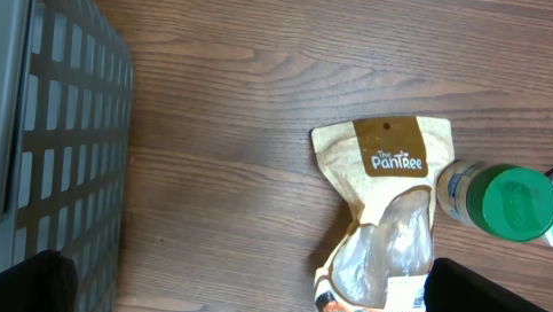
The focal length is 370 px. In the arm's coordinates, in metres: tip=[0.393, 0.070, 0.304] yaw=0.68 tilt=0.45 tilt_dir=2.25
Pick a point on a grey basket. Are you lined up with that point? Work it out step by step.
Grey basket: at (8, 73)
Going straight down, the gripper lands at: (246, 170)
Offset right in the picture ≈ -0.087 m
Offset up in the picture ≈ 0.058 m
Picture right, in the arm's axes = (cos(yaw), sin(yaw)) = (cos(0.68), sin(0.68)) = (0.778, 0.629)
Picture up, in the arm's axes = (-sin(yaw), cos(yaw)) = (-0.629, 0.778)
Move = offset right * picture right + offset up * picture up = -0.087 * (0.778, 0.629) + 0.058 * (-0.629, 0.778) = (-0.104, -0.010) m
New position = tip + move = (0.393, 0.070) + (-0.104, -0.010) = (0.289, 0.060) m
Distance to move = sqrt((-0.104)^2 + (-0.010)^2) = 0.104 m
Lined up (within 0.02 m)? 0.104 >= 0.02, so no
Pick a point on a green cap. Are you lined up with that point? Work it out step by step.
Green cap: at (512, 193)
Going straight down, the gripper lands at: (246, 170)
Offset right in the picture ≈ 0.233 m
Offset up in the picture ≈ -0.011 m
Picture right, in the arm's axes = (cos(yaw), sin(yaw)) = (cos(0.68), sin(0.68)) = (0.778, 0.629)
Picture up, in the arm's axes = (-sin(yaw), cos(yaw)) = (-0.629, 0.778)
Move = offset right * picture right + offset up * picture up = 0.233 * (0.778, 0.629) + (-0.011) * (-0.629, 0.778) = (0.188, 0.138) m
New position = tip + move = (0.393, 0.070) + (0.188, 0.138) = (0.581, 0.208) m
Distance to move = sqrt(0.188^2 + 0.138^2) = 0.233 m
Lined up (within 0.02 m)? 0.233 >= 0.02, so no
